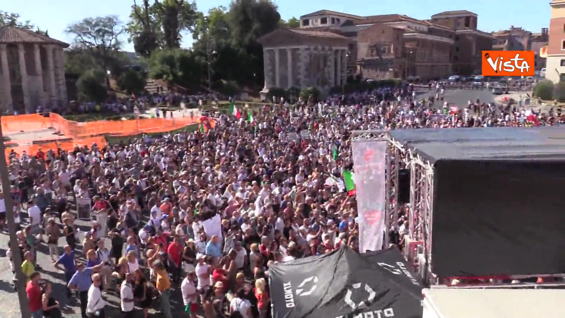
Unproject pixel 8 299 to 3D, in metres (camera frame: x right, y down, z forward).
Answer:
(-5.14, 2.65, 9.22)

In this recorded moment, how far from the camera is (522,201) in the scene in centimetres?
618

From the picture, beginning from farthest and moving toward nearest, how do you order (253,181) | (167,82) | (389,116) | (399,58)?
(399,58), (167,82), (389,116), (253,181)

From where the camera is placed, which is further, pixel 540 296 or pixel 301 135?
pixel 301 135

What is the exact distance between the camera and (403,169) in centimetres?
865

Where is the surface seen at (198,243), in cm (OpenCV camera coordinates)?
(-161, 160, 936)

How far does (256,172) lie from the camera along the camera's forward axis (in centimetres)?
1538

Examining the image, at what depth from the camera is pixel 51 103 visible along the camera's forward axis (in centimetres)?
4681

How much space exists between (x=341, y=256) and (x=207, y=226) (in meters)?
4.34

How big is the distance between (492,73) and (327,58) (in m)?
32.6

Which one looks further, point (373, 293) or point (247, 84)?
point (247, 84)

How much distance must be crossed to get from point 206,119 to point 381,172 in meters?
18.4

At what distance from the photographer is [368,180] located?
873 centimetres

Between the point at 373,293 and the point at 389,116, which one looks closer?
the point at 373,293

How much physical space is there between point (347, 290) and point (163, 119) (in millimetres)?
23061

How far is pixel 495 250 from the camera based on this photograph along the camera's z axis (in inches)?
246

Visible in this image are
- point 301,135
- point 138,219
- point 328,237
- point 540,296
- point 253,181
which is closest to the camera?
point 540,296

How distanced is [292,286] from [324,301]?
59cm

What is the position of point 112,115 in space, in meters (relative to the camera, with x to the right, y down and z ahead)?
(-13.98, -3.55, 40.41)

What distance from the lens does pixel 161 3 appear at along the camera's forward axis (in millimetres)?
66938

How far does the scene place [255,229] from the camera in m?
10.1

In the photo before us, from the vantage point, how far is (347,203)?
39.2ft

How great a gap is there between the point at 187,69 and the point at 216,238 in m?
47.2
